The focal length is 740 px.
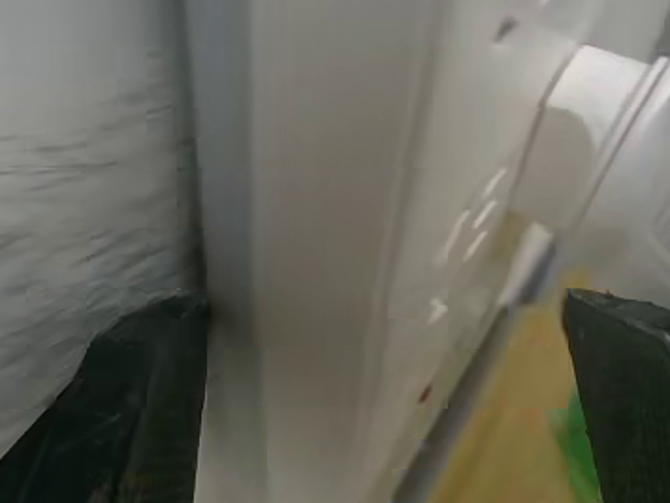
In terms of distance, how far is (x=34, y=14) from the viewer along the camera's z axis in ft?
0.212

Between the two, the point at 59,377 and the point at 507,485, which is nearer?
the point at 59,377

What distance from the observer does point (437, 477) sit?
38.4 centimetres

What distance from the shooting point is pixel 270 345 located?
0.319 ft

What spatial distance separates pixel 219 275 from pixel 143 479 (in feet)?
0.106

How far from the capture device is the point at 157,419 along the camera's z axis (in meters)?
0.070

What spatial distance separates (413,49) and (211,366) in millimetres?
48

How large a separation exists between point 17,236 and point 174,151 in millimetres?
18

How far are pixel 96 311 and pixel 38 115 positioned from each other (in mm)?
23

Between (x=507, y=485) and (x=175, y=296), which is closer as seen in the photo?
(x=175, y=296)

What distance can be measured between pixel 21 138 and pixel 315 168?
0.104ft

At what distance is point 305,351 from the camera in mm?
100

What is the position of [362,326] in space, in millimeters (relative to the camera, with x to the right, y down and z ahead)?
(4, 10, 100)

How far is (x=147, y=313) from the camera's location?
0.085m

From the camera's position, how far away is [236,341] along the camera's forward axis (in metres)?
0.095

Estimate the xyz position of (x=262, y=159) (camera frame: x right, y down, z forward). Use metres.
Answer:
(-0.008, -0.010, 0.082)

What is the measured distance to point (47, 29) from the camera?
0.066 meters

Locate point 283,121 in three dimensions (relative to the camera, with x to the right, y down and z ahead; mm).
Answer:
(-6, -14, 81)

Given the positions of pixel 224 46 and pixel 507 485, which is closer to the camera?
pixel 224 46

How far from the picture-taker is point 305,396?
10.8 cm

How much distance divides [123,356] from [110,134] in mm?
23
